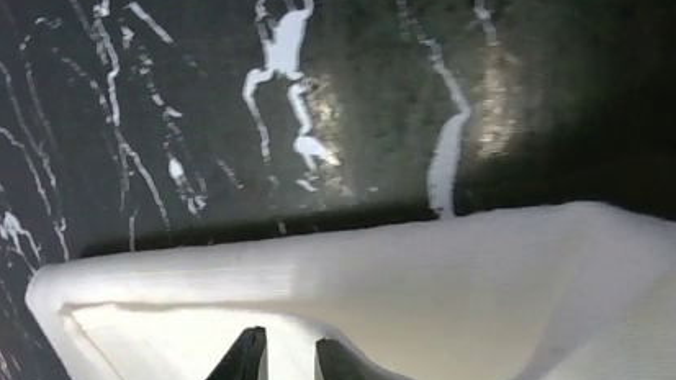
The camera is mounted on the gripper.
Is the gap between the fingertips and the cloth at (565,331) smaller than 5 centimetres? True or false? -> False.
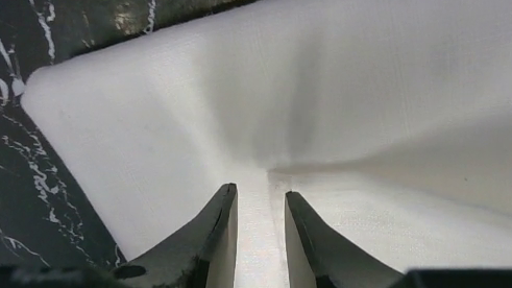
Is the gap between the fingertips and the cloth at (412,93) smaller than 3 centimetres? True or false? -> False.
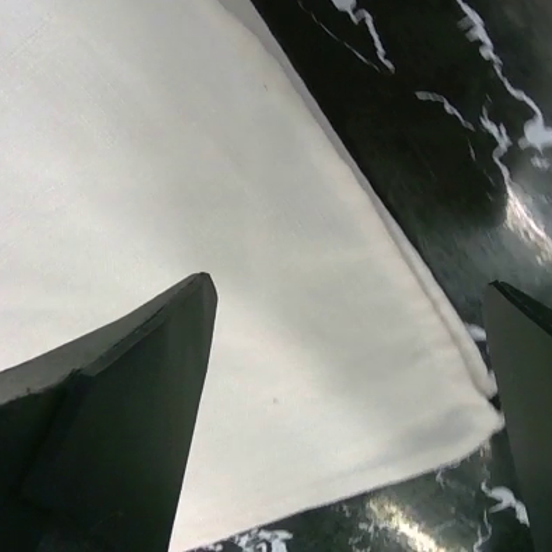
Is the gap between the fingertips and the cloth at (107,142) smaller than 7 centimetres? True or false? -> False.
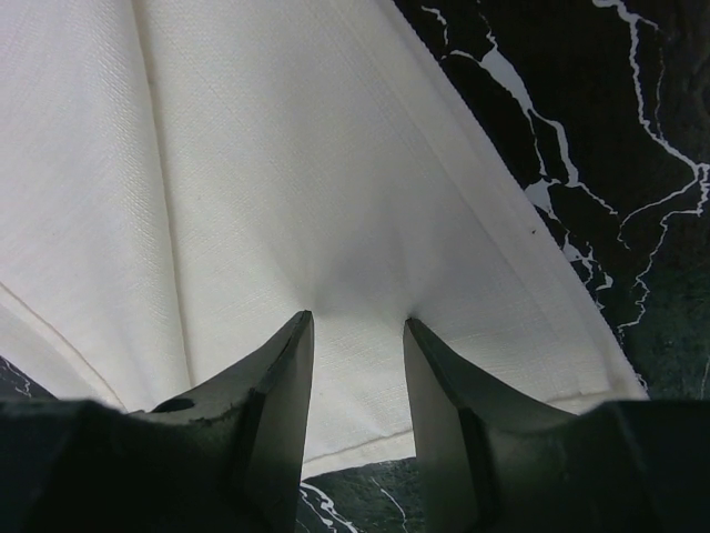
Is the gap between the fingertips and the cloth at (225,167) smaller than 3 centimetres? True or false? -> False.
